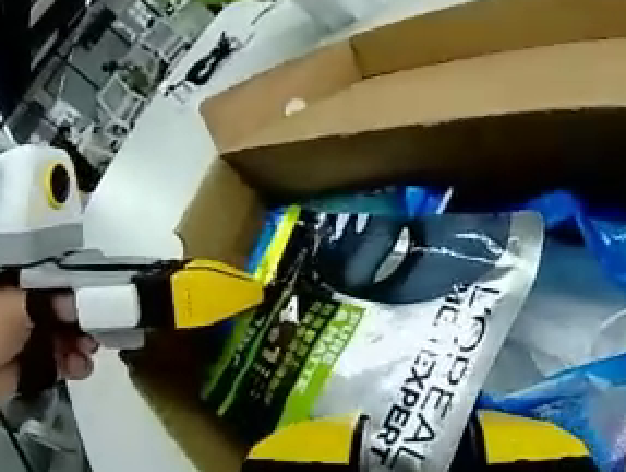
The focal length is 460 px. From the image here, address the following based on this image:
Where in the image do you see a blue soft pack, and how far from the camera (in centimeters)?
(611, 331), 10.6 centimeters

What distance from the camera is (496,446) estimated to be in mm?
85

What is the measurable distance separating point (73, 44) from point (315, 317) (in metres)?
6.58

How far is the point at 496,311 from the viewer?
0.422 ft

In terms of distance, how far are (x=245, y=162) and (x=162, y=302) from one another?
11.6 centimetres

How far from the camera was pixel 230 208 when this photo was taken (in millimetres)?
316

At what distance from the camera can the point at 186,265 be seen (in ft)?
0.79

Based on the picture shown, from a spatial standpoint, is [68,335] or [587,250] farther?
[68,335]

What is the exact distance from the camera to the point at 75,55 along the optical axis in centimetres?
527.4

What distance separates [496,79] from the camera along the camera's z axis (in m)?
0.20

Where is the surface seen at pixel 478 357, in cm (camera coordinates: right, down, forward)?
(4.7, 3.6, 12.5)

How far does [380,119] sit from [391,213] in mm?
43

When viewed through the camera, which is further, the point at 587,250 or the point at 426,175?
the point at 426,175

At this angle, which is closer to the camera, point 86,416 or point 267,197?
point 267,197

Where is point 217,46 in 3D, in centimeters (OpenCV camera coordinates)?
(-22.3, -39.8, 92.4)

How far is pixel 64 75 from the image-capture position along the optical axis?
5.24 meters

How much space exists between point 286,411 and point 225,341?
0.07 metres

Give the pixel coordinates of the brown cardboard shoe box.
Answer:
(546,79)

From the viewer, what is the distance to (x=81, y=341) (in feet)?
0.84
